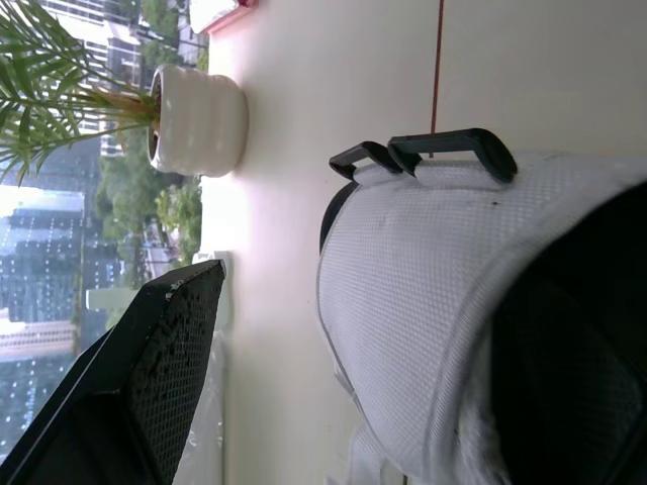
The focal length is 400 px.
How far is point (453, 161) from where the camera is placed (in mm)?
99

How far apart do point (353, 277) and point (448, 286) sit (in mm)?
46

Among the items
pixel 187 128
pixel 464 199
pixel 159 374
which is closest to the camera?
pixel 159 374

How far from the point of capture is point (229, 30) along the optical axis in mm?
497

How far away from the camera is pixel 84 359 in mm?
61

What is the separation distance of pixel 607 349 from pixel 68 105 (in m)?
0.493

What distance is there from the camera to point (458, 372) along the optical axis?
0.079 metres

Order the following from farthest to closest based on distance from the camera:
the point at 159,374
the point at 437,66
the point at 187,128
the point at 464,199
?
the point at 187,128 > the point at 437,66 > the point at 464,199 > the point at 159,374

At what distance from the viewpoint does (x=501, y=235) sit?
0.256 feet

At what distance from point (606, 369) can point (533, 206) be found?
0.102ft

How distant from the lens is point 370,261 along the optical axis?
115 mm

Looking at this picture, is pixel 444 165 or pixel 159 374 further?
pixel 444 165

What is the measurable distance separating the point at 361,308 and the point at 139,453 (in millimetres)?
73

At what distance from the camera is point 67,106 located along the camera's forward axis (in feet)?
1.350

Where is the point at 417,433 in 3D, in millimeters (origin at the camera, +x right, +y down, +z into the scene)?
(21, 43, 89)

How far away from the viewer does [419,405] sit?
0.287ft

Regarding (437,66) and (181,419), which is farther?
(437,66)

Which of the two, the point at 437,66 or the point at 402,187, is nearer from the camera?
the point at 402,187

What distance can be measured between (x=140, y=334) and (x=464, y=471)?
0.222 ft

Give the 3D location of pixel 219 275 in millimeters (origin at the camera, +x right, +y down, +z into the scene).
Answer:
(-27, 8, 104)

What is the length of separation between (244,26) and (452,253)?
45.6 cm

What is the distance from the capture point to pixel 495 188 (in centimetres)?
8.7

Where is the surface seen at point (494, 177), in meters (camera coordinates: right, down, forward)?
(0.037, -0.014, 0.085)
